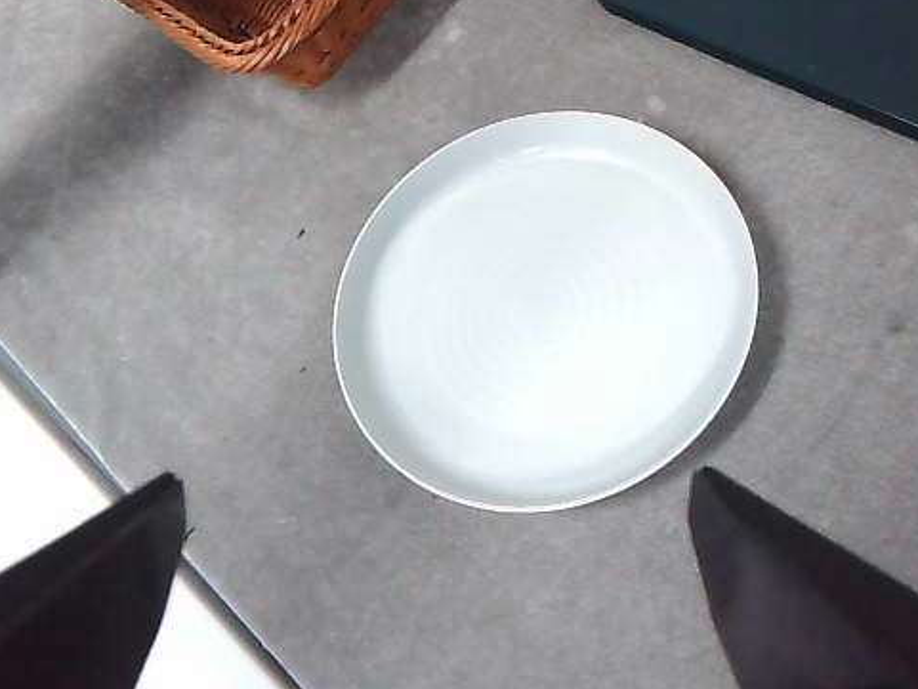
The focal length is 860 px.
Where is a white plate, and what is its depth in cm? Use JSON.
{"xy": [546, 312], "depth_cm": 38.1}
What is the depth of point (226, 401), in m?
0.427
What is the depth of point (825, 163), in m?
0.366
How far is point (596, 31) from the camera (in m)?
0.437
